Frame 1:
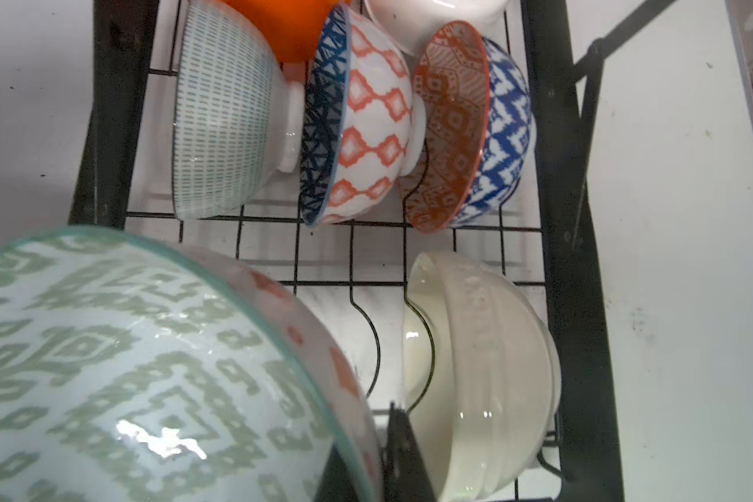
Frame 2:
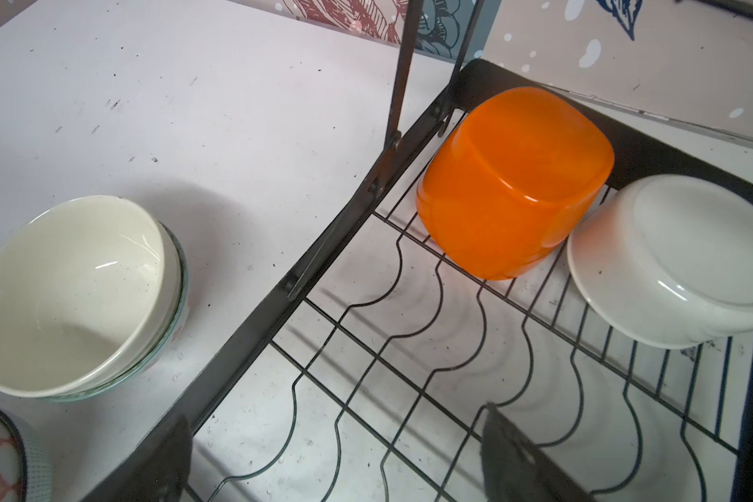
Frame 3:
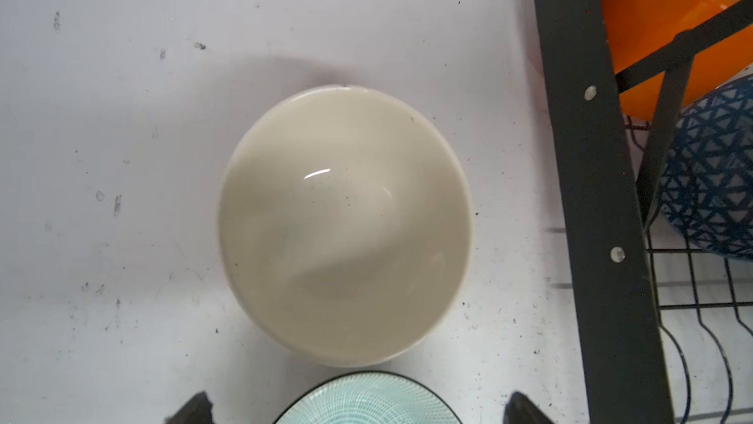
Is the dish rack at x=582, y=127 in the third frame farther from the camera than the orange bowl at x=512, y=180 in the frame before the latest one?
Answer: yes
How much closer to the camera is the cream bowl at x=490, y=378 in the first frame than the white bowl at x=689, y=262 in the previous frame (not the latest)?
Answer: 0.029 metres
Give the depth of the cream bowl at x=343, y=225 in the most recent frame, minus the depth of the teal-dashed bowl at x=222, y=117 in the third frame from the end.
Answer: 0.040 metres
